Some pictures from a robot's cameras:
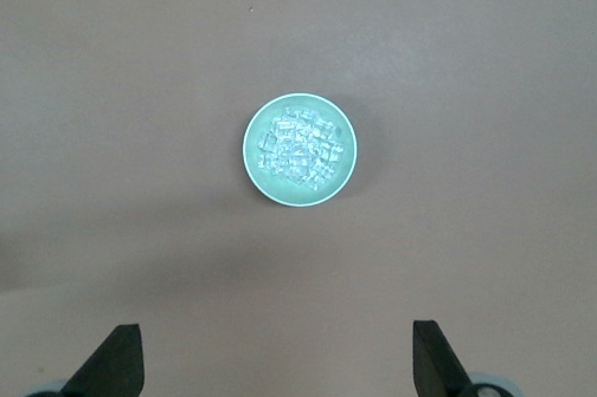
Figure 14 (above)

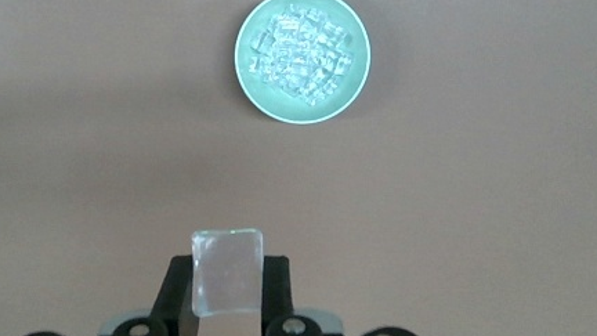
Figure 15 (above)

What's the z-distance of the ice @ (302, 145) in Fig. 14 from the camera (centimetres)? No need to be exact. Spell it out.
Fifty-seven centimetres.
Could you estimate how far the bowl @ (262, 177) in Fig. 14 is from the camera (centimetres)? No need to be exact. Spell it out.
Fifty-seven centimetres.
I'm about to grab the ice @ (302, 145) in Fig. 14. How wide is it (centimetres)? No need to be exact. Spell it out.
Ten centimetres.
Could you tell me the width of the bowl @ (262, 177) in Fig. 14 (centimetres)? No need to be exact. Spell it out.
Fourteen centimetres.
